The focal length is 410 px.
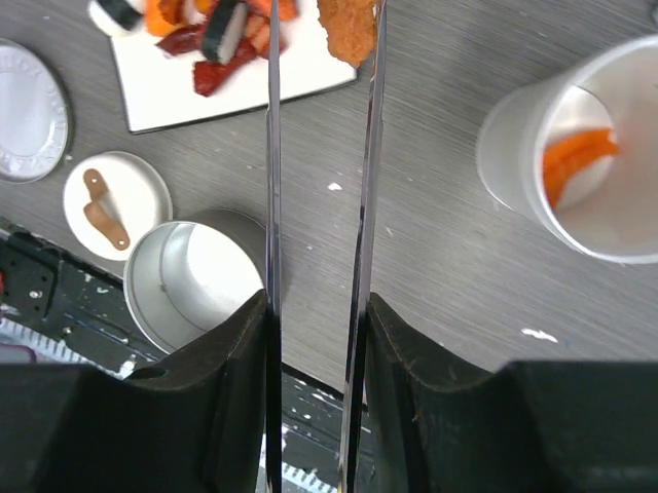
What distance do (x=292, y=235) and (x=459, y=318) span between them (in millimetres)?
178

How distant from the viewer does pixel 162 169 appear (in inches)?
15.62

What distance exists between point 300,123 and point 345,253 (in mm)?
126

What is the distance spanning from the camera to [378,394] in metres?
0.102

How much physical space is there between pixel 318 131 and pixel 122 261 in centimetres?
24.9

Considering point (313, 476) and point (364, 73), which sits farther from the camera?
point (313, 476)

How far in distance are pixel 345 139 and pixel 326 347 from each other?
20.7cm

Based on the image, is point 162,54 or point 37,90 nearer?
point 162,54

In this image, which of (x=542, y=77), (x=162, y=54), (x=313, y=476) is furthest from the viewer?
(x=313, y=476)

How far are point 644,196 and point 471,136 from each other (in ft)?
0.429

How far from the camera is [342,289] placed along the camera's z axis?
0.396 metres

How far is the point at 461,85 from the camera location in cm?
33.3

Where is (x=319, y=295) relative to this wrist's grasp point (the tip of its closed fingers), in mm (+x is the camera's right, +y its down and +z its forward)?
(-2, 26, 252)

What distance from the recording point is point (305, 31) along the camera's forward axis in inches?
12.99

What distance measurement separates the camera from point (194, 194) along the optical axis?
0.397 metres

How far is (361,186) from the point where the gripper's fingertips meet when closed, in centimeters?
23.4

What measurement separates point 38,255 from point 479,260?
1.529 ft

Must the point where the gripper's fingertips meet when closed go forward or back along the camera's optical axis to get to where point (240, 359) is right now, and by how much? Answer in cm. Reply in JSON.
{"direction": "back", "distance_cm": 6.3}

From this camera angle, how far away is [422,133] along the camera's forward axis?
0.348 metres

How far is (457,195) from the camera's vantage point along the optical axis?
0.356 m

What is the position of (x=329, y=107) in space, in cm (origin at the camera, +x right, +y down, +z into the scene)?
(0.5, -12.7, 35.5)

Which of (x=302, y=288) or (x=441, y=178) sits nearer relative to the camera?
(x=441, y=178)

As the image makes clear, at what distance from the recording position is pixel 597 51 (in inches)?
12.25

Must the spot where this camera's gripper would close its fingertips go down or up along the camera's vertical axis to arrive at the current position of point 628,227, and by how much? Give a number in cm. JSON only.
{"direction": "up", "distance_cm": 3.3}

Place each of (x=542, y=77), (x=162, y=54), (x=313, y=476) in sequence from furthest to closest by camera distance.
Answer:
(x=313, y=476) > (x=162, y=54) > (x=542, y=77)

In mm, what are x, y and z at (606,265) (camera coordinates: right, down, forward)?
(247, 12, 349)

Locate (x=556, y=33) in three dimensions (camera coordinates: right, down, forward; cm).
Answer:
(18.3, -17.1, 31.3)
